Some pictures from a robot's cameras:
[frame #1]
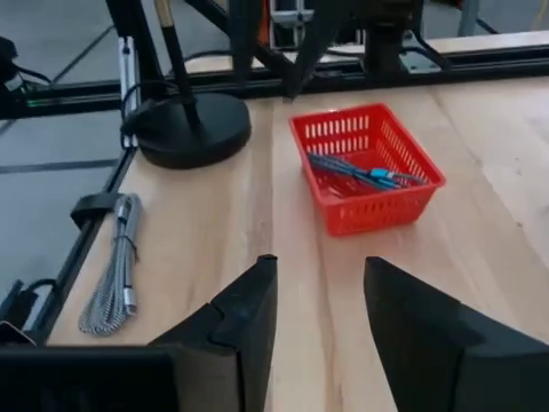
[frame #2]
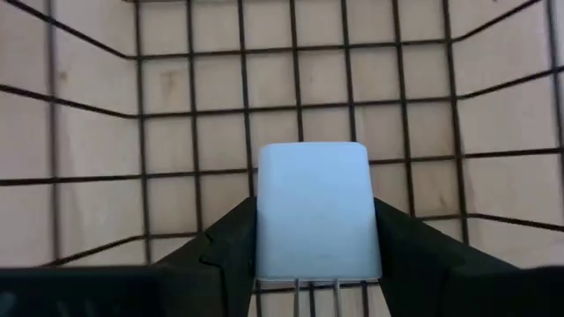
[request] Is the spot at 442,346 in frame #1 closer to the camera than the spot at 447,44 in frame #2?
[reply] yes
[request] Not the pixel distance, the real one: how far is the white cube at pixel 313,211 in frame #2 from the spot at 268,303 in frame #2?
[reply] approx. 72 mm
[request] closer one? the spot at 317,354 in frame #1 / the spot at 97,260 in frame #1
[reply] the spot at 317,354 in frame #1
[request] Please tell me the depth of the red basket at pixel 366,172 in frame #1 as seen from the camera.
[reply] approx. 382 mm
